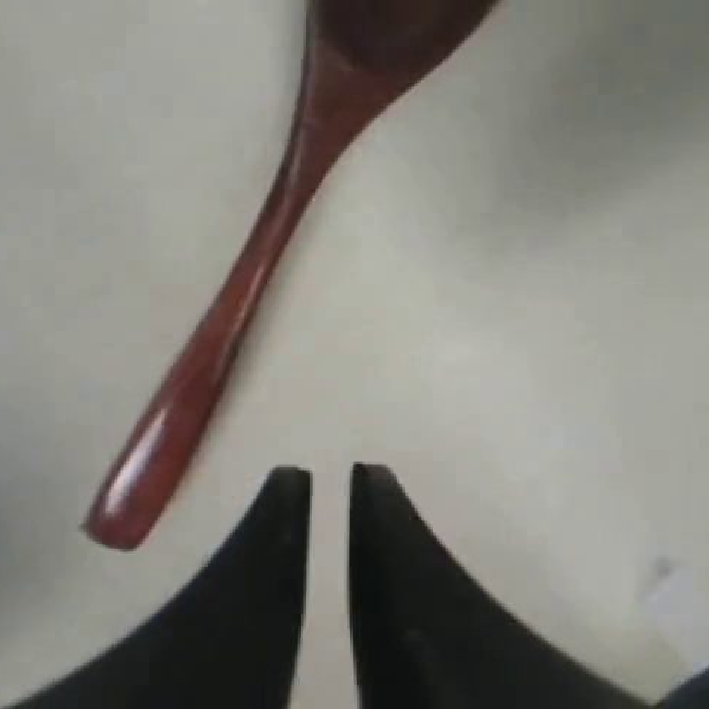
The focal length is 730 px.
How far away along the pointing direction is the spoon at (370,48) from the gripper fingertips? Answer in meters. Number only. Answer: 0.061
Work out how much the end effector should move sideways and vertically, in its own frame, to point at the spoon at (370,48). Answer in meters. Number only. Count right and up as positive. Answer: 0.008, 0.072
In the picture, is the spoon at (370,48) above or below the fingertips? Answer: above
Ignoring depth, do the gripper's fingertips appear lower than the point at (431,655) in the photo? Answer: no
